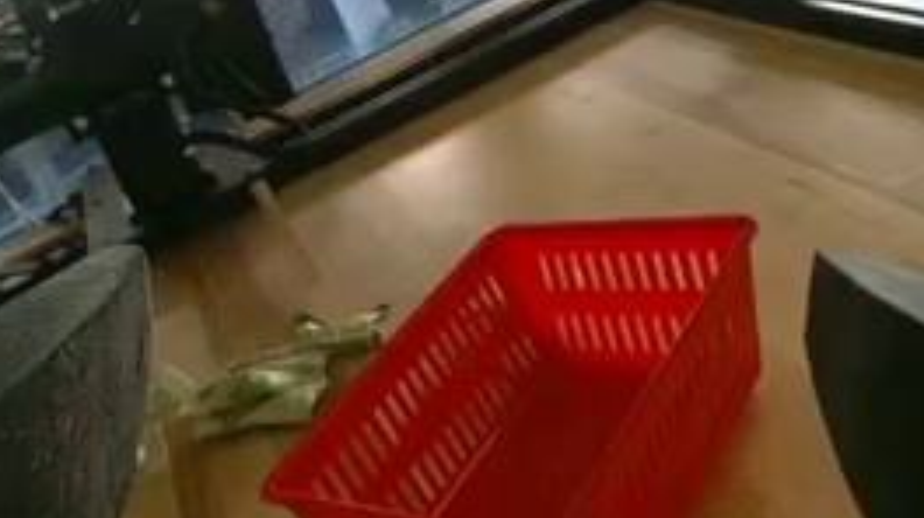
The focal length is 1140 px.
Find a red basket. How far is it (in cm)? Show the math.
Pixel: (544, 418)
Edge pixels: (429, 298), (695, 516)
Apparent size = sqrt((695 - 429)**2 + (516 - 298)**2) = 344 px
Physical size ~ 12.0 cm
Depth = focal length * physical size / apparent size = 1140 * 12.0 / 344 = 39.8 cm
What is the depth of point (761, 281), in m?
0.44
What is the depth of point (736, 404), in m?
0.37
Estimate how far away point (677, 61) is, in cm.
68.8
